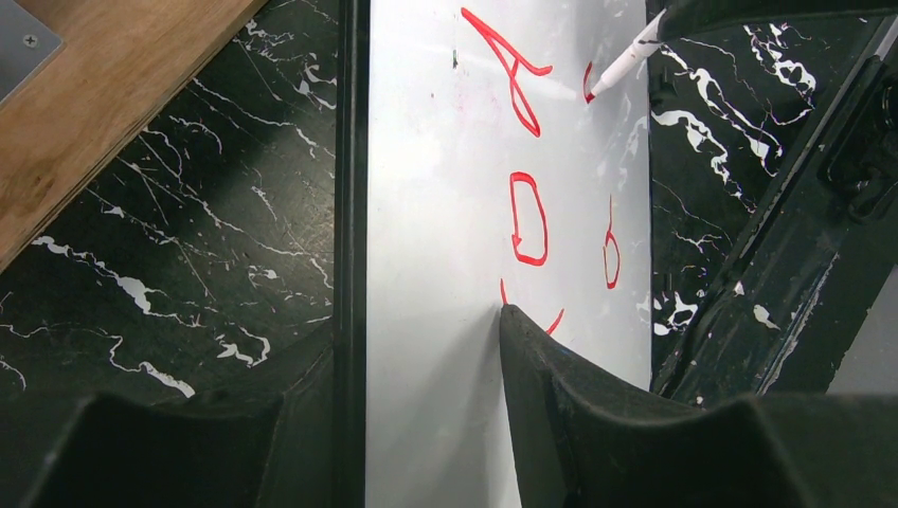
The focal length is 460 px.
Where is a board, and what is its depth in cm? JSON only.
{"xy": [139, 42], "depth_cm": 28.7}
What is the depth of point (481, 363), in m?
0.139
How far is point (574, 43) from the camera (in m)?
0.207
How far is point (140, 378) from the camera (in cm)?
28.8
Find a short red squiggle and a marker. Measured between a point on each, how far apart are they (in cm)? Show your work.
Short red squiggle: pixel (519, 177), depth ≈ 16.1 cm
Marker: pixel (646, 44), depth ≈ 18.7 cm
Offset across the image ≈ 8.3 cm
Depth offset = 18.7 - 16.1 = 2.6 cm
Total distance = sqrt(offset across the image^2 + depth offset^2) = sqrt(8.3^2 + 2.6^2) = 8.7 cm
